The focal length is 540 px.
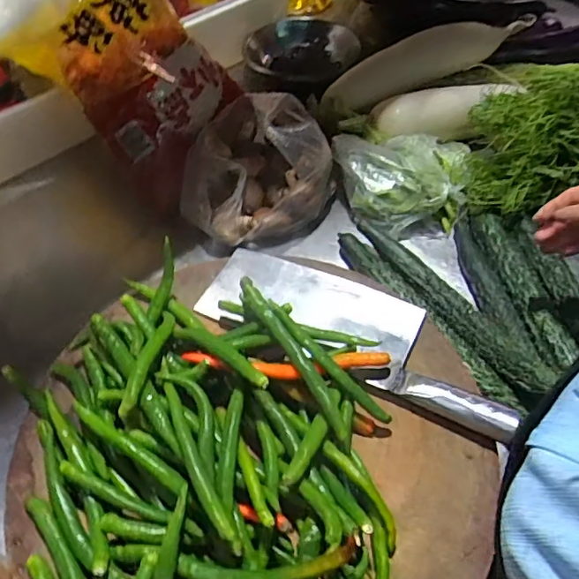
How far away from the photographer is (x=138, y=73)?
74.3 centimetres

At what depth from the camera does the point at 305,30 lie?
105.5 centimetres

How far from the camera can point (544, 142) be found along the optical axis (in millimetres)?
706

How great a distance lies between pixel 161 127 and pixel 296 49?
403 mm

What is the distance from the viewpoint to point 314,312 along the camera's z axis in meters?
0.612

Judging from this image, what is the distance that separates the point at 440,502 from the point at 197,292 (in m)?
0.333

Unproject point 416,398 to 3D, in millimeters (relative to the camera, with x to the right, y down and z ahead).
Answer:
(121, 104, 517)

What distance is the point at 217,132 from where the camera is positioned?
768mm

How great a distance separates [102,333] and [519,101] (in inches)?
23.45

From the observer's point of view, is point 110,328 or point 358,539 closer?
point 358,539

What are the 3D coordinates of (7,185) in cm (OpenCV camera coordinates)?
(-43.2, -15.9, 83.0)

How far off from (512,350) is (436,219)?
236mm

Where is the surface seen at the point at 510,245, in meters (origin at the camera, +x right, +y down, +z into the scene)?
(0.282, -0.056, 0.691)

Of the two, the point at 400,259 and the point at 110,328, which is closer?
the point at 110,328

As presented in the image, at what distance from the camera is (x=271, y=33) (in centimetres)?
104.2

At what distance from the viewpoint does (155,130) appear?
30.25 inches

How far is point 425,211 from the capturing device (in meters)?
0.742

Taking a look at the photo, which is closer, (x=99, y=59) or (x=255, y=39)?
(x=99, y=59)

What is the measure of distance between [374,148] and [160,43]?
14.52 inches

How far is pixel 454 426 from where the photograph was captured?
1.665 ft

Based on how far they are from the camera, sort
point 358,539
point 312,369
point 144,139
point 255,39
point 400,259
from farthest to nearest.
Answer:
point 255,39 → point 144,139 → point 400,259 → point 312,369 → point 358,539

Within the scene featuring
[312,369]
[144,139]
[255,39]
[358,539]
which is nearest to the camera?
[358,539]

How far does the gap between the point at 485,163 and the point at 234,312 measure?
41.4 cm
